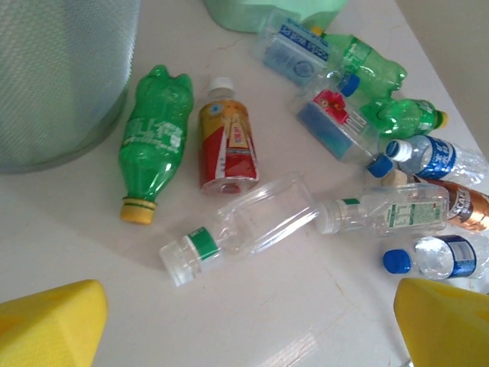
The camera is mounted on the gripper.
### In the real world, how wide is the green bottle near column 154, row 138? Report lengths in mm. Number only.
57

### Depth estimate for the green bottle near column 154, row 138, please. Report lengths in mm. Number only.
277

